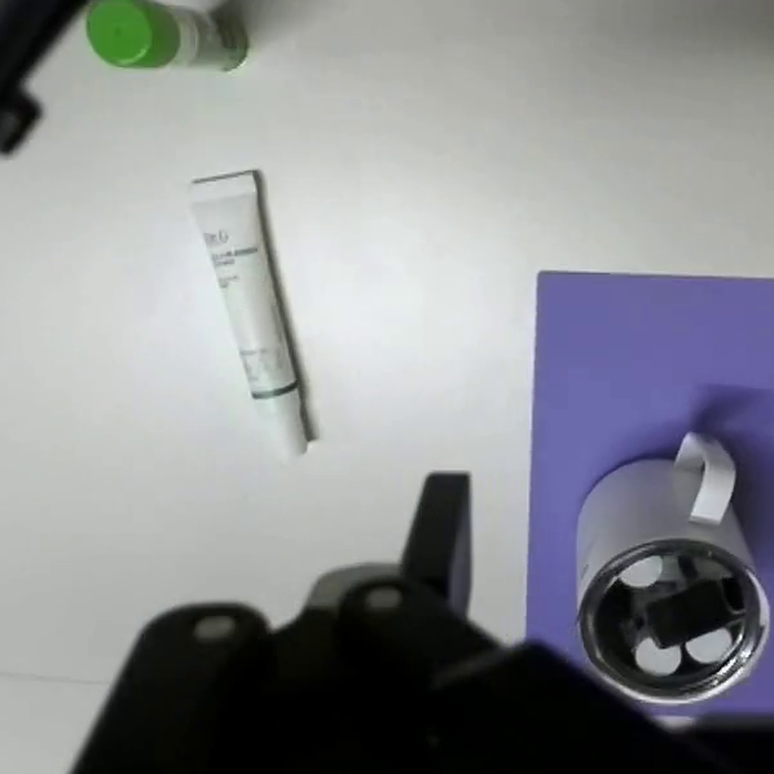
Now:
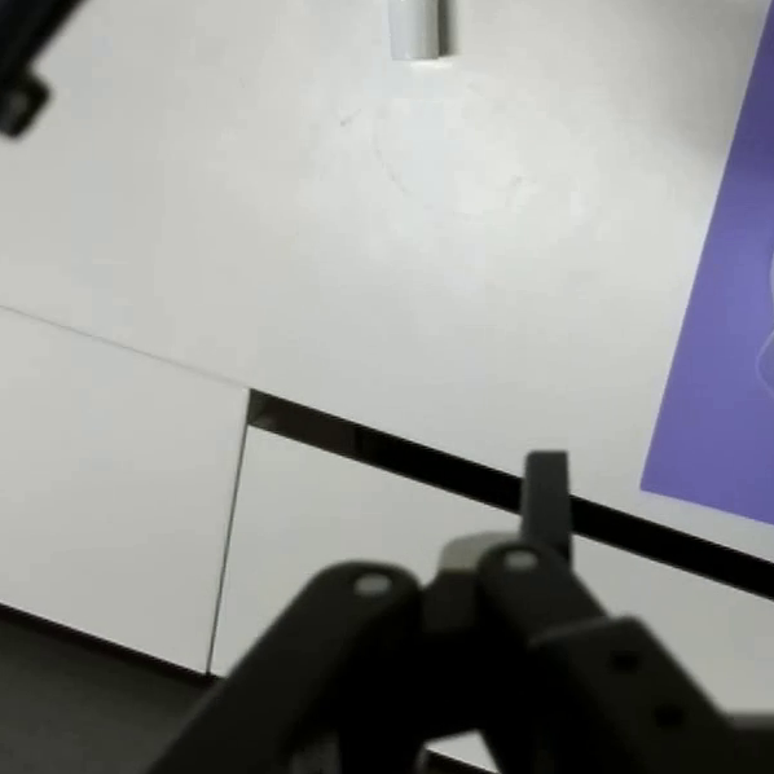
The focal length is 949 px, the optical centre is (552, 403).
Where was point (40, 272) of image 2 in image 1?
[22, 644]
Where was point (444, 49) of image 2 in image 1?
[310, 439]
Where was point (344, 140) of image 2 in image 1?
[249, 509]
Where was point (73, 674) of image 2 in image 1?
out of view
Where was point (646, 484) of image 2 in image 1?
hidden
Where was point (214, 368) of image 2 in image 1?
hidden
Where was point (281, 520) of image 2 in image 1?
out of view
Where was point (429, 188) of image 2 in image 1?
[319, 530]
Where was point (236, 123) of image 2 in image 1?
[163, 512]
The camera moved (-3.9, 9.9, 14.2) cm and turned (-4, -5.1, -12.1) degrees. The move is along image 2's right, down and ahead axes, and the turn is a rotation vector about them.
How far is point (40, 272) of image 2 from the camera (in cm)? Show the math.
Match in image 1: (22, 644)
Lens distortion: small
With the camera's turn undone = (22, 644) rotated by (4, 5.1, 12.1) degrees = (103, 465)
Shift in y = 465 - 272 = 193 px
Pixels from centre = 465 - 403 = 62 px
Depth = (focal length × move down - pixels from centre × move ahead) / shift = (949 × 9.9 - 62 × 14.2) / 193 = (9395.1 - 880.4) / 193 = 8514.7 / 193 = 44.1 cm
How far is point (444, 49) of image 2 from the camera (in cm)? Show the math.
Match in image 1: (310, 439)
Lens distortion: small
With the camera's turn undone = (310, 439) rotated by (4, 5.1, 12.1) degrees = (402, 331)
Shift in y = 331 - 49 = 282 px
Pixels from centre = 331 - 403 = -72 px
Depth = (focal length × move down - pixels from centre × move ahead) / shift = (949 × 9.9 - (-72) × 14.2) / 282 = (9395.1 - (-1022.4)) / 282 = 10417.5 / 282 = 36.9 cm
